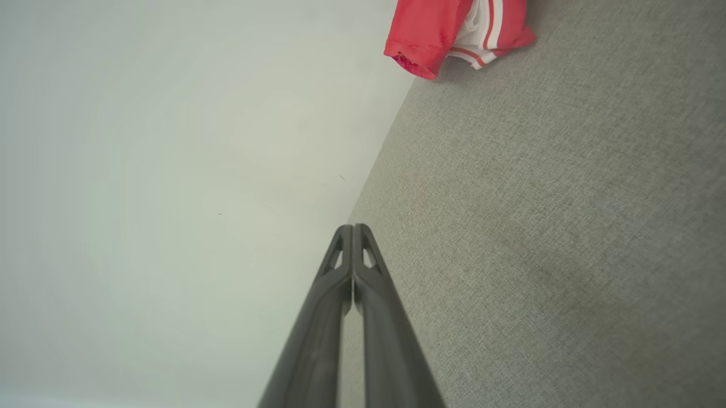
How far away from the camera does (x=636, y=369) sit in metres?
0.108

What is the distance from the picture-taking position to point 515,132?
0.639 feet

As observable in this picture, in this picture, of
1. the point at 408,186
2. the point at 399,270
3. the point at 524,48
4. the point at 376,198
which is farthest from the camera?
the point at 376,198

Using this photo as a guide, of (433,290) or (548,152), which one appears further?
(433,290)

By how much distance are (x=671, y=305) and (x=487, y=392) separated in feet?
0.332

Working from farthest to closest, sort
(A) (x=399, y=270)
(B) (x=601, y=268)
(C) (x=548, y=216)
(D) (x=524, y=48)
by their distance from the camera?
(A) (x=399, y=270), (D) (x=524, y=48), (C) (x=548, y=216), (B) (x=601, y=268)

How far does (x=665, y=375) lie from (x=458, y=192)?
16.3 centimetres

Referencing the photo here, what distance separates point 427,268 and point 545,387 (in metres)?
0.118

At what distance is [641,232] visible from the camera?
0.117 meters

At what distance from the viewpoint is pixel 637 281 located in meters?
0.114

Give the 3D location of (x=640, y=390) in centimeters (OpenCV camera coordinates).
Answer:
(11.2, 6.7, 10.5)

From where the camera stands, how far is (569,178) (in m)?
0.151

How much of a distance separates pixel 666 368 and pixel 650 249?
0.047 metres

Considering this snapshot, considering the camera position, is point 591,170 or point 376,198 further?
point 376,198

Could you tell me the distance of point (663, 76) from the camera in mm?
121

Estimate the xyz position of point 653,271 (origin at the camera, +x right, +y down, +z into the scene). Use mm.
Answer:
(121, 19, 110)

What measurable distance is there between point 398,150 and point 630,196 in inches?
11.69

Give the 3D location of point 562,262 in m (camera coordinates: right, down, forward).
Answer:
(0.105, 0.019, 0.143)

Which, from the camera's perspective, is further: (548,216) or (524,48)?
(524,48)

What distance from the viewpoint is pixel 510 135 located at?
0.649 feet

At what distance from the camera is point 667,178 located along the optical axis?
0.368 ft

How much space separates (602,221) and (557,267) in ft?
0.100

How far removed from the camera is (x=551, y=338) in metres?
0.139
